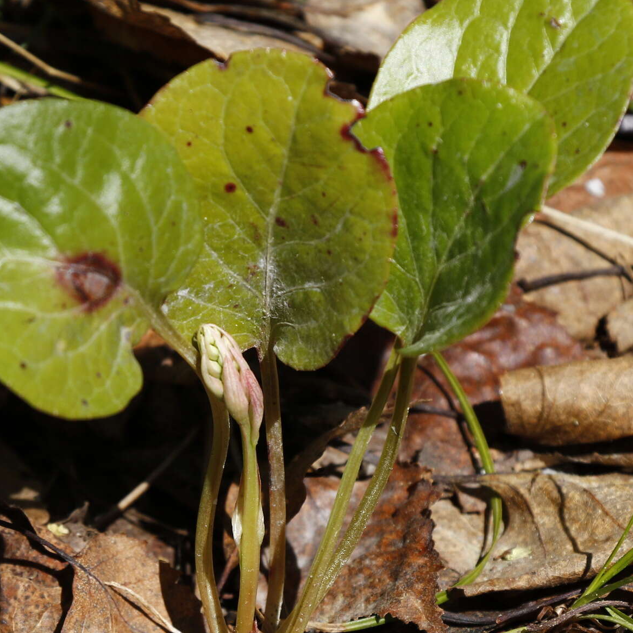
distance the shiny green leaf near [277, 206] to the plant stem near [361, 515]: 39mm
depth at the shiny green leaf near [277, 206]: 130mm
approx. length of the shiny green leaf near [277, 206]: 36mm
